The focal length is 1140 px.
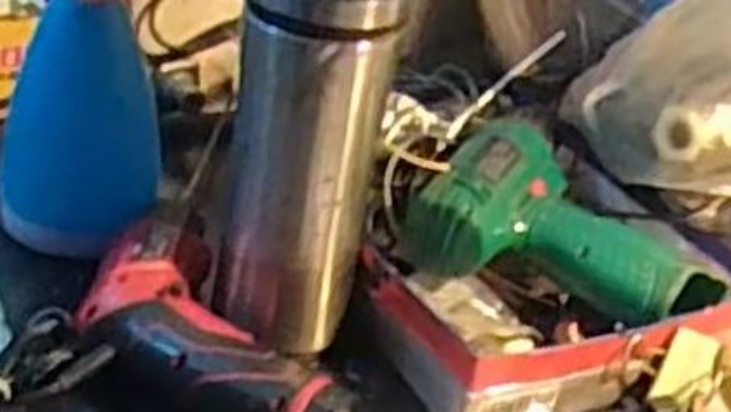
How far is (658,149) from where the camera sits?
2.028 feet

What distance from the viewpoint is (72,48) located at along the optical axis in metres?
0.57

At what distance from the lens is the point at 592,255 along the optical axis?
563 millimetres

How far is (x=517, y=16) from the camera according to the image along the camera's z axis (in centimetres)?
78.5

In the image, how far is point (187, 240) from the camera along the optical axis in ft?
1.92

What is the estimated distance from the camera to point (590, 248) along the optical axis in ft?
1.85

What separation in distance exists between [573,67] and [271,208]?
0.28 meters

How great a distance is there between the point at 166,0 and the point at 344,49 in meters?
0.24

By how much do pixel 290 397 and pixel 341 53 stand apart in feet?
0.49

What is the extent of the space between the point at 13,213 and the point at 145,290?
0.12 metres

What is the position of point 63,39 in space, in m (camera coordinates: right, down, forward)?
(-0.149, -0.082, 0.570)

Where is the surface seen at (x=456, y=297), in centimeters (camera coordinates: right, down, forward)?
(4.6, 4.7, 57.9)

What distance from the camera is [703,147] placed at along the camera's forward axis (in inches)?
23.78

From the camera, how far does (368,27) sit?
49.9 centimetres

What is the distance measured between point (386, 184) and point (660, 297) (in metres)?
0.15

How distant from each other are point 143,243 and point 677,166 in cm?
28.7

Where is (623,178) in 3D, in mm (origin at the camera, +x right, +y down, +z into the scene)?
(148, -15, 649)

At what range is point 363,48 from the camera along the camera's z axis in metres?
0.50
